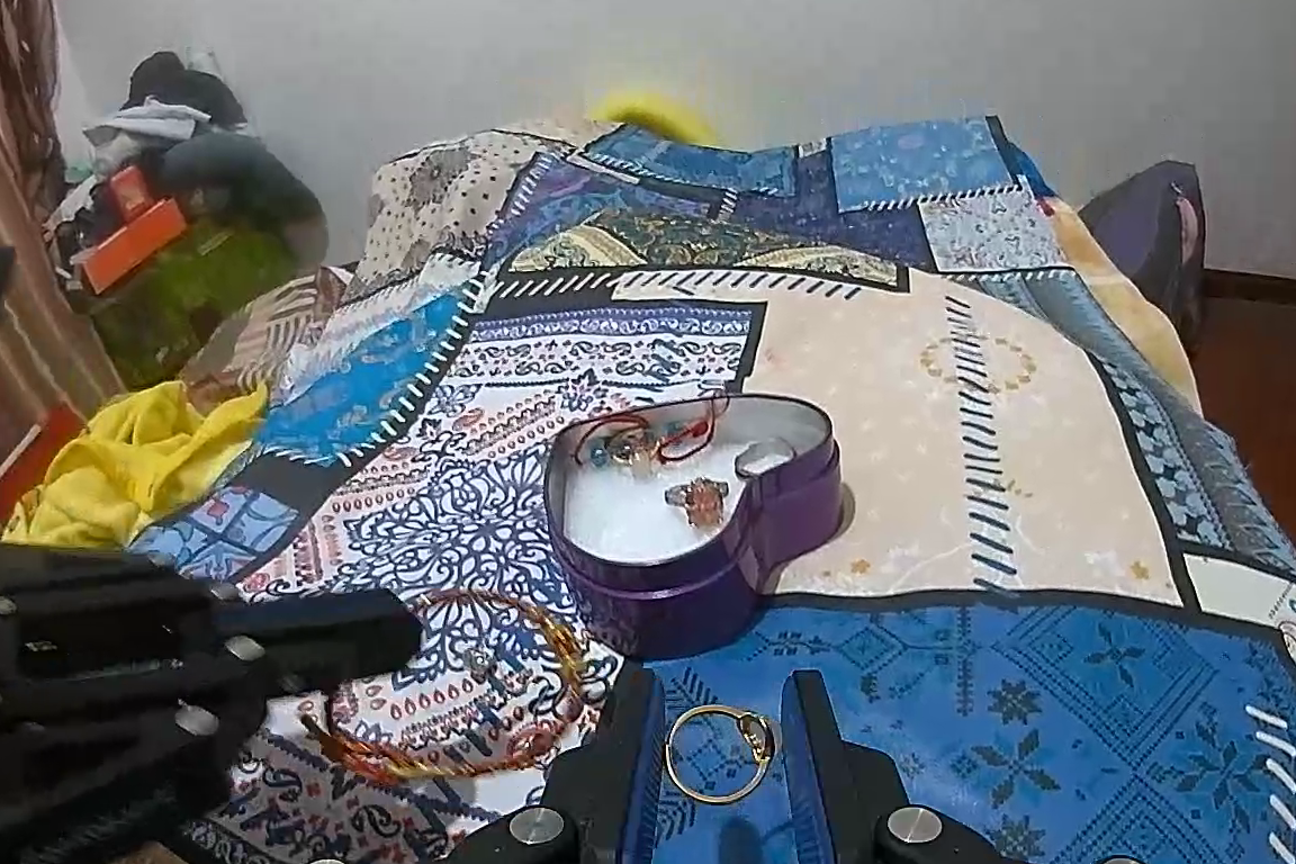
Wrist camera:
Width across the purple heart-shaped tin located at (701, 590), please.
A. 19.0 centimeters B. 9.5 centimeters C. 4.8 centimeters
B
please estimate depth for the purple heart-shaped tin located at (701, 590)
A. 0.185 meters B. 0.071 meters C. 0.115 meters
A
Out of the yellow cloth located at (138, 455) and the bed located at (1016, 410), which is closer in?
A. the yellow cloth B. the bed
B
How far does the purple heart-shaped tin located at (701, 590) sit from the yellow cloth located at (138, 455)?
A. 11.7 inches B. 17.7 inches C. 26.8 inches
C
